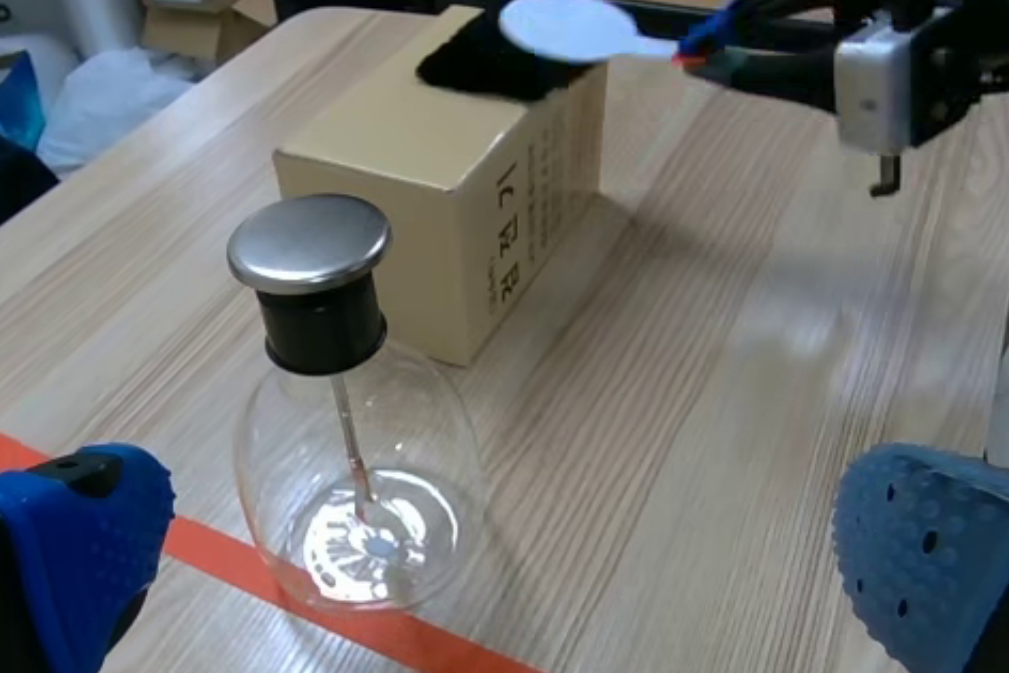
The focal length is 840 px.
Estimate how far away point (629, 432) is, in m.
0.388
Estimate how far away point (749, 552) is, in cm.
34.0
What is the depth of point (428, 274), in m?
0.392
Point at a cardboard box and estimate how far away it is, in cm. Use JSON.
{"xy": [452, 131], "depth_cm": 38.0}
